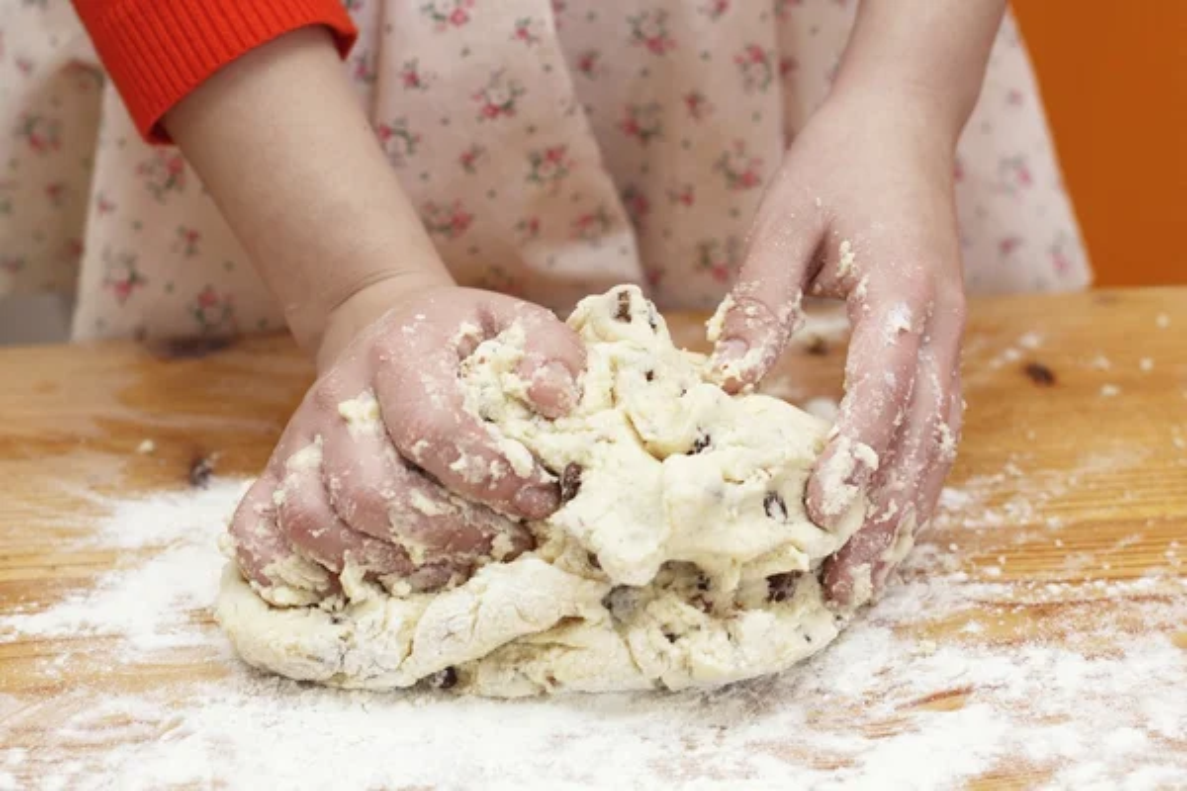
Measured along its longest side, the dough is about 200 millimeters.
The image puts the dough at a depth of 595 millimeters.
